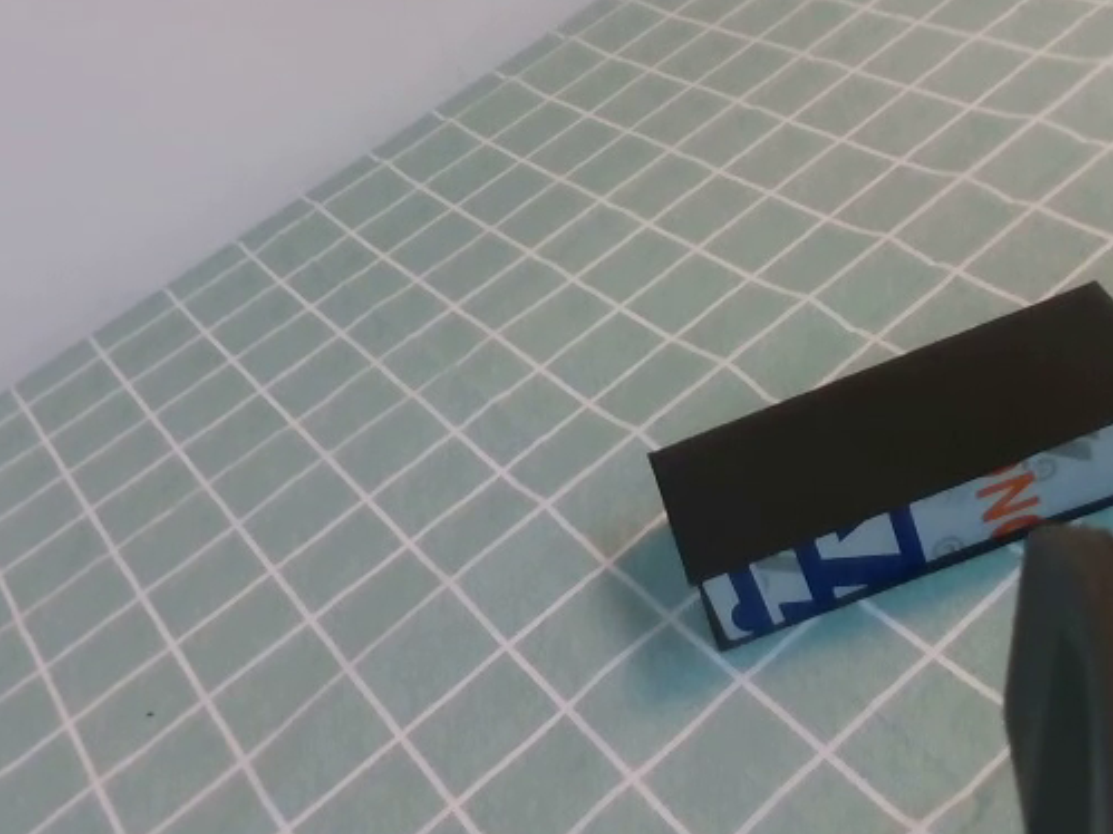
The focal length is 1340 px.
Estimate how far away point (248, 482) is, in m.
0.616
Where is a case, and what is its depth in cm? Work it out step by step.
Pixel: (917, 444)
Edges: (893, 361), (967, 559)
Size in pixels = sqrt((967 - 893)^2 + (559 - 361)^2) = 211 px
Physical size ≈ 7.4 cm
Depth = focal length * physical size / size in pixels = 1340 * 7.4 / 211 = 47.0 cm
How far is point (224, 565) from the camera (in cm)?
57.8
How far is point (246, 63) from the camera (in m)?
0.753
